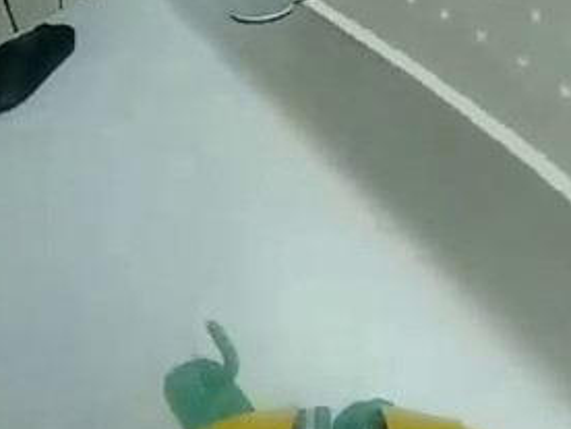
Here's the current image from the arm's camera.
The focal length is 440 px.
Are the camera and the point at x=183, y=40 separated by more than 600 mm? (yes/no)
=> no
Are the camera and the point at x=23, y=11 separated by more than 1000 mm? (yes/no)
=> yes
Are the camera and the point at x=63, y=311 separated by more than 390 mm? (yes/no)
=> no
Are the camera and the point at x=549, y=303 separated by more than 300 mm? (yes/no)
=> no
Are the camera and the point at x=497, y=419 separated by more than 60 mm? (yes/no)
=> yes
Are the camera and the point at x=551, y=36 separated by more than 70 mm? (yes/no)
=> yes
